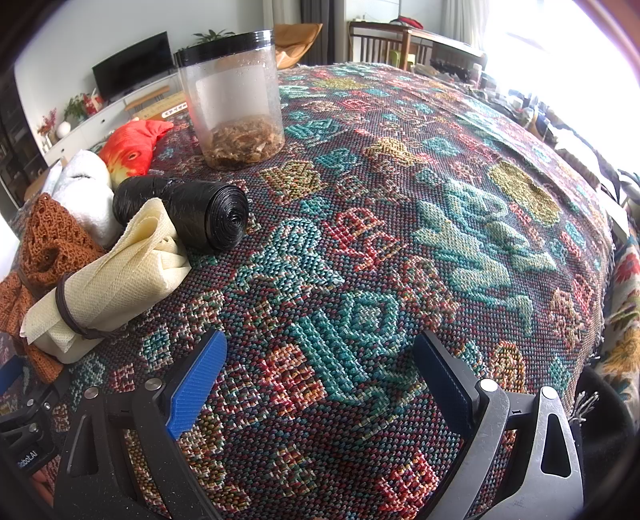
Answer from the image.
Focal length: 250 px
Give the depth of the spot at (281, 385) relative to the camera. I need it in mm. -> approx. 103 mm
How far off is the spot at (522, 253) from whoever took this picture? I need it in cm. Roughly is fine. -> approx. 14 cm
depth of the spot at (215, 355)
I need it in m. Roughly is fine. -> approx. 0.10 m
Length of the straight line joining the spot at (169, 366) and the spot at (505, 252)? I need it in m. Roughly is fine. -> approx. 0.23 m
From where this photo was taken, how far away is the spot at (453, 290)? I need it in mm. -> approx. 127 mm
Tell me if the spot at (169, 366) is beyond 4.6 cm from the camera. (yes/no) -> yes
